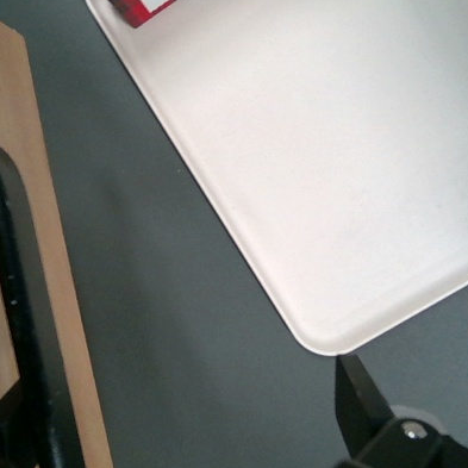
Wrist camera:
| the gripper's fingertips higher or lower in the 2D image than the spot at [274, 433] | higher |
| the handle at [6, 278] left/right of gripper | left |
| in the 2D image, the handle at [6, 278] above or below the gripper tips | above |
